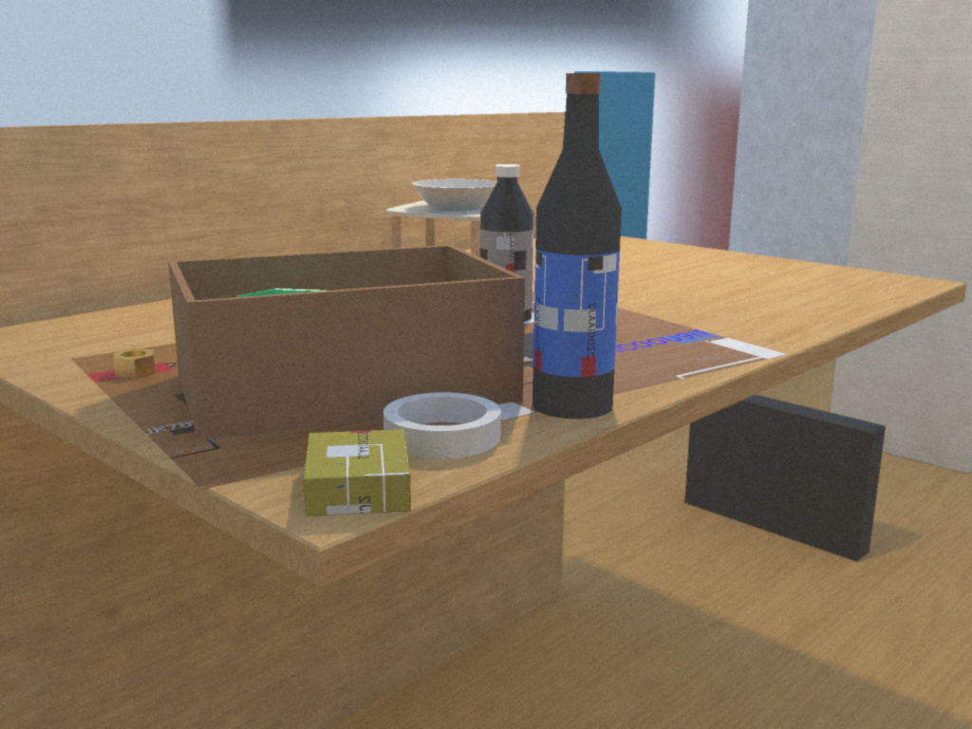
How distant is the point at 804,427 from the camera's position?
2428 millimetres

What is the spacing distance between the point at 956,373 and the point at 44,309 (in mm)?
2597

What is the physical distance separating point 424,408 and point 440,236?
3.033 feet

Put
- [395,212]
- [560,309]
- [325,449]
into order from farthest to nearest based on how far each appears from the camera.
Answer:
[395,212] → [560,309] → [325,449]

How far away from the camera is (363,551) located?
2.160 feet

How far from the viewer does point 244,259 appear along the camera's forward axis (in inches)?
38.60

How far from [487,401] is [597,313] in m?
0.125

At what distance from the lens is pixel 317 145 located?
1.508 m

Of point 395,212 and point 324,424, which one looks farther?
point 395,212

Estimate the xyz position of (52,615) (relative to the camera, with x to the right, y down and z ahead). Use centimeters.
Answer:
(-60.4, 35.0, 134.3)

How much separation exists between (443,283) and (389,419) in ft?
0.459

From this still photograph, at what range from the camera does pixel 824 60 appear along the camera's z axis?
506.9 centimetres

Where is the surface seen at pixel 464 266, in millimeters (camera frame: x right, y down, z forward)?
(-23, -104, 1016)

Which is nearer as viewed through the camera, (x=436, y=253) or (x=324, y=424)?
(x=324, y=424)

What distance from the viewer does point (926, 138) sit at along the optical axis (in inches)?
111.56

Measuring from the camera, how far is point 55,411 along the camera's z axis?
0.897 meters

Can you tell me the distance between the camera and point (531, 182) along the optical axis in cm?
188.9

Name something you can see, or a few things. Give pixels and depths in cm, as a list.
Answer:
- bowl (455, 196): 143.6 cm
- bottle (576, 269): 83.6 cm
